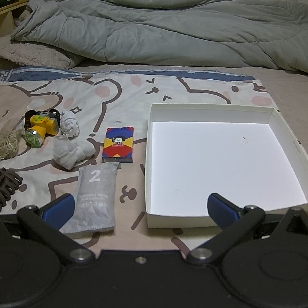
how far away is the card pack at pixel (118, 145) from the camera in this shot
It's roughly 41.4 centimetres from the lens.
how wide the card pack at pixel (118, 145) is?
roughly 6.1 centimetres
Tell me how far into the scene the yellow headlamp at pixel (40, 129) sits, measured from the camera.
Its depth is about 44.6 centimetres.
